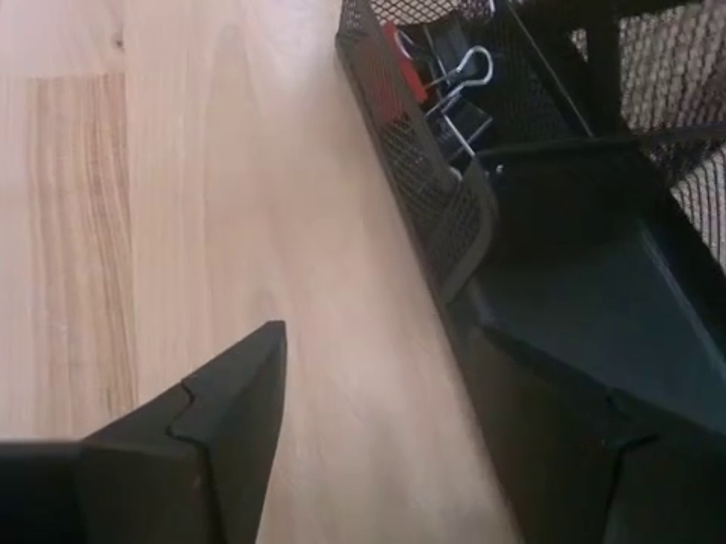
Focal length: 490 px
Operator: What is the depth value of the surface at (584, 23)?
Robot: 16.7 centimeters
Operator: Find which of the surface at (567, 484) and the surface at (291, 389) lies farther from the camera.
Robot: The surface at (291, 389)
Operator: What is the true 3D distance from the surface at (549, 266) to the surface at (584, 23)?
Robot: 8.3 centimeters
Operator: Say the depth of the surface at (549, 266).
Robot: 16.5 centimeters
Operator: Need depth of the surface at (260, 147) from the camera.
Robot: 17.5 centimeters
